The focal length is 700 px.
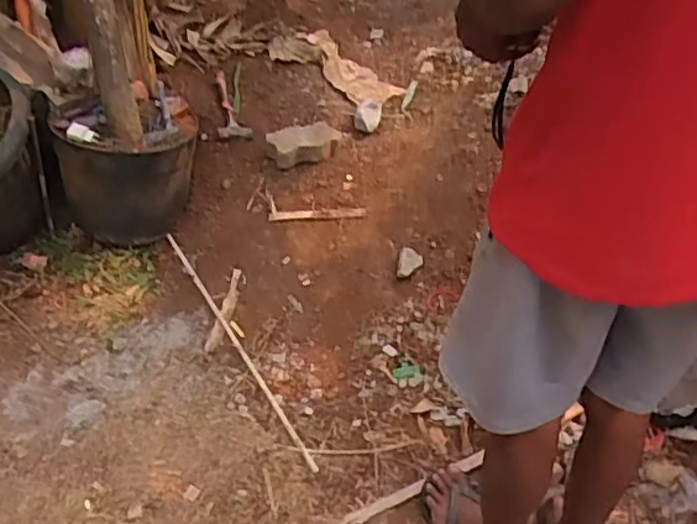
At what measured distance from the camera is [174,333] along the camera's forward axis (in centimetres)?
170.9

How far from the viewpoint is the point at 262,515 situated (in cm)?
137.9

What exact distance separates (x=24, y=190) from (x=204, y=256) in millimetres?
471

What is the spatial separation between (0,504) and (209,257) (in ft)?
2.486

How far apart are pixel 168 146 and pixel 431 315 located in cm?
78.6

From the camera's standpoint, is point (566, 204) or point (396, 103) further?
point (396, 103)

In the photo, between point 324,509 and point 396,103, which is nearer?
point 324,509

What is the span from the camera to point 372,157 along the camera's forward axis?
2034 millimetres

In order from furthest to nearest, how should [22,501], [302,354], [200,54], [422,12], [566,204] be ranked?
[422,12] → [200,54] → [302,354] → [22,501] → [566,204]

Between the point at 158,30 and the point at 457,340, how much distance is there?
1.619 meters

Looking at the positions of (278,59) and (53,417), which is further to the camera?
(278,59)

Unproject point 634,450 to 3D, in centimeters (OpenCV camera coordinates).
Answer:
(46.9, 30.9, 114.7)

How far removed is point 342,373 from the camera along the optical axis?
5.425 ft

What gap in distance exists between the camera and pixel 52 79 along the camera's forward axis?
2.050m

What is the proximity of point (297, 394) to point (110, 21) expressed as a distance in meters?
0.954

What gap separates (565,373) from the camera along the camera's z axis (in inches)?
37.38

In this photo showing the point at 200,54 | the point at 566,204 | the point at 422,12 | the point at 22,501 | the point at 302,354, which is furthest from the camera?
the point at 422,12

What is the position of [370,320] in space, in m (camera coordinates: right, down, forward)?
(0.055, 0.149, 1.770)

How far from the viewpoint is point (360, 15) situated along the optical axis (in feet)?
8.216

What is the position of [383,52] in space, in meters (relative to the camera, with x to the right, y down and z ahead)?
(0.121, -0.718, 2.396)

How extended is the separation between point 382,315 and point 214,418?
495mm

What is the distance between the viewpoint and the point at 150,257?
6.093 ft

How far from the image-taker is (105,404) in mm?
1550
